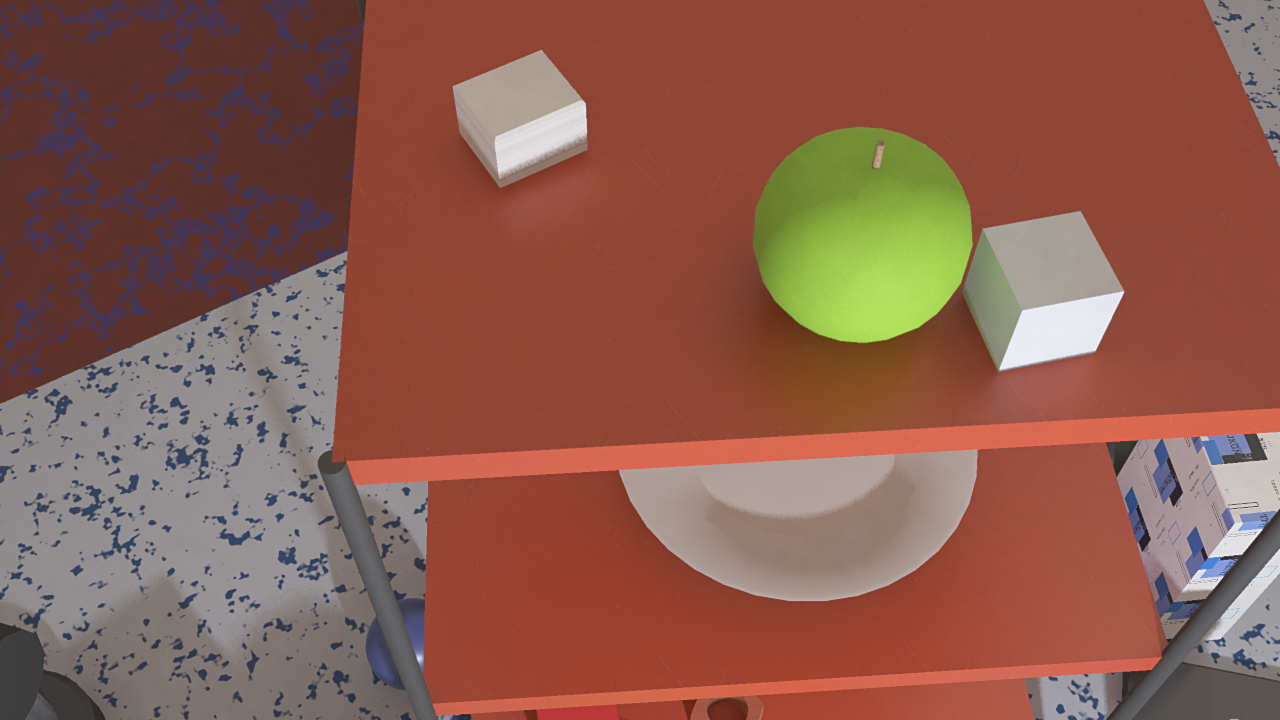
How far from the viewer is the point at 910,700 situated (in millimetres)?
826

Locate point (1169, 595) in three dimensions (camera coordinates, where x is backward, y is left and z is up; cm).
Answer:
(-80.9, -32.0, -14.2)

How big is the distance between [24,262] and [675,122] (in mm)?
1743

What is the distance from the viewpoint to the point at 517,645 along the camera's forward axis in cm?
61.8

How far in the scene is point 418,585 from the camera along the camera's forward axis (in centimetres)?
88.6

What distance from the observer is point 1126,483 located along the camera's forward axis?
857mm

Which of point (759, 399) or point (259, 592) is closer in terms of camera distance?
point (759, 399)

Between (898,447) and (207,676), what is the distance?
1.876ft

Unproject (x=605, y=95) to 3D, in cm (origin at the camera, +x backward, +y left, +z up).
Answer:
(-51.8, 1.3, 10.2)

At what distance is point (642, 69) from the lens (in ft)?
1.727

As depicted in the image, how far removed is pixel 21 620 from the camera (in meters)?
0.872

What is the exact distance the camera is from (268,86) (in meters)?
2.196

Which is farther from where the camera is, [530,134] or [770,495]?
[770,495]

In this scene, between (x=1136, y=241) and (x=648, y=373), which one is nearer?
(x=648, y=373)

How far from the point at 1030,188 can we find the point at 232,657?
0.602 m

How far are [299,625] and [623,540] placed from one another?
0.319 metres

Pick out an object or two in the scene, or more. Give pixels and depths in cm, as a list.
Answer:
- block (521, 118): 47.5 cm

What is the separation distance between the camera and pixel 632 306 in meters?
0.460
